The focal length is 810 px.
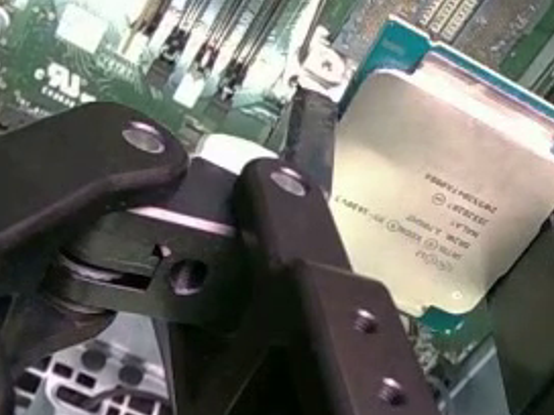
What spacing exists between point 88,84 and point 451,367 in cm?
17.7

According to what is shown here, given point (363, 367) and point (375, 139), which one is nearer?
point (363, 367)

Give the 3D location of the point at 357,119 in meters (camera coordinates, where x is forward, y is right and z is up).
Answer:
(0.145, 0.015, 0.016)

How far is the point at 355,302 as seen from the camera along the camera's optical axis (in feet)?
0.288

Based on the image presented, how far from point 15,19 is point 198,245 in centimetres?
18.6

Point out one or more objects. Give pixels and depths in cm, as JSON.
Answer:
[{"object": "cpu", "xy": [459, 190], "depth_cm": 14.6}]

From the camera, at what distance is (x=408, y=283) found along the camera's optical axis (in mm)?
154

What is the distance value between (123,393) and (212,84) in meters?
0.139

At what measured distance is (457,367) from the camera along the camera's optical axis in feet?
1.059

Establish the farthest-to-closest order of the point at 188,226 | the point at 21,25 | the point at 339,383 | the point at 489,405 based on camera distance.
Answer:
the point at 489,405 > the point at 21,25 > the point at 188,226 > the point at 339,383

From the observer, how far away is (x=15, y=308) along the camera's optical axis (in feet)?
0.311

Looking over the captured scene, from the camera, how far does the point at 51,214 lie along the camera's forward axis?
8.9cm

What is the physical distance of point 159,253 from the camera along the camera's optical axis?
108 millimetres

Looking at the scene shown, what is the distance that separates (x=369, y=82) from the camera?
0.142 metres

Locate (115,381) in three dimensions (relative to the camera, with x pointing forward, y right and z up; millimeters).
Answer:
(339, -66, -72)

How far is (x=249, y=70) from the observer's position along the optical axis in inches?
10.47

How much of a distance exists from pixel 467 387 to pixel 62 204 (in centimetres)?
25.5

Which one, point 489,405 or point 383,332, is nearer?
point 383,332
